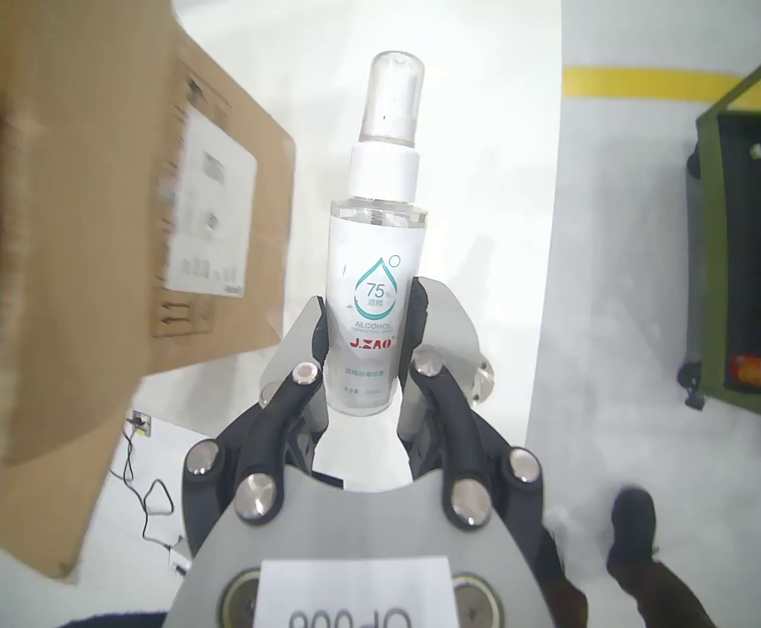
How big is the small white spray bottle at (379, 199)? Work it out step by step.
Actual size ≈ 14.2 cm
Opposite edges: (358, 415), (395, 51)
Size in pixels = √((395 − 358)² + (415 − 51)²) = 366 px
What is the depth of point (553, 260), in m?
0.791
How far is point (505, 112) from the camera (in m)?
0.265
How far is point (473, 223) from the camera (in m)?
0.273
